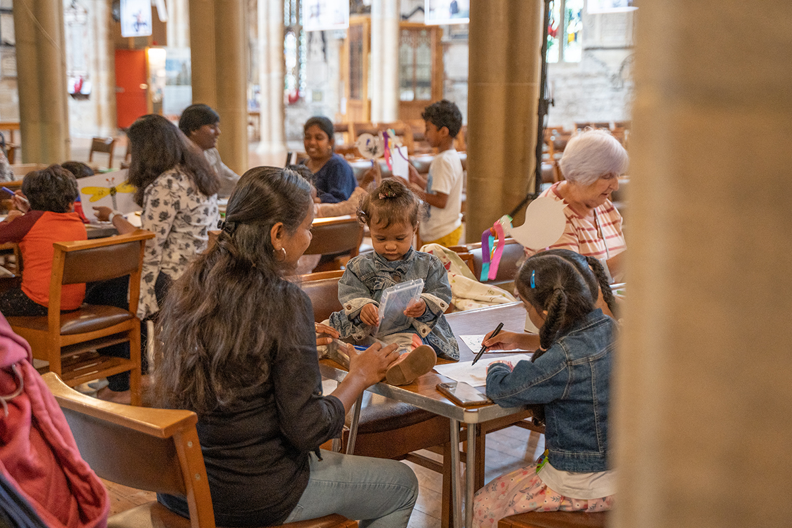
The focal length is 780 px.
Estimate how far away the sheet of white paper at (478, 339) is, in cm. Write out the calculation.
Opposite edges: (459, 335), (530, 351)
Real size ≈ 24.1 cm
Size in pixels = √((530 − 459)² + (351 − 335)²) = 73 px
Depth = focal length × real size ÷ size in pixels = 780 × 24.1 ÷ 73 = 257.5 cm
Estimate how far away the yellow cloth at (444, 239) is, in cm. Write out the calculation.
Opposite edges: (423, 244), (463, 225)
Real size ≈ 29.8 cm
Size in pixels = √((463 − 423)² + (244 − 225)²) = 44 px
Depth = focal length × real size ÷ size in pixels = 780 × 29.8 ÷ 44 = 528.3 cm
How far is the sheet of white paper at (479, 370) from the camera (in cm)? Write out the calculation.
Opposite edges: (434, 369), (530, 356)
Real size ≈ 27.4 cm
Size in pixels = √((530 − 434)² + (369 − 356)²) = 97 px
Depth = focal length × real size ÷ size in pixels = 780 × 27.4 ÷ 97 = 220.3 cm
